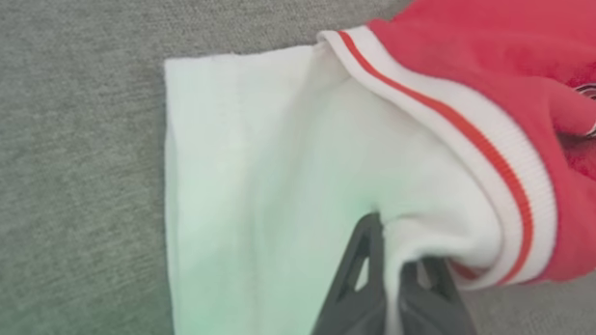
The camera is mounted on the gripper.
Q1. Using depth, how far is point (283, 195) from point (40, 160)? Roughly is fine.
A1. 56 mm

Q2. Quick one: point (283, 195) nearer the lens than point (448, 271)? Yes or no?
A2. no

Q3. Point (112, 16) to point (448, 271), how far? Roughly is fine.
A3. 113 mm

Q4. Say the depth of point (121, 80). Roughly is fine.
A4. 136 mm

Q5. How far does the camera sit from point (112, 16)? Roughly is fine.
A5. 141 mm

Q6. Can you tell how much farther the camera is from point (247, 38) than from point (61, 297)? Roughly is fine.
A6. 39 mm

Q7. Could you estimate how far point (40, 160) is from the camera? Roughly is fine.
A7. 123 mm

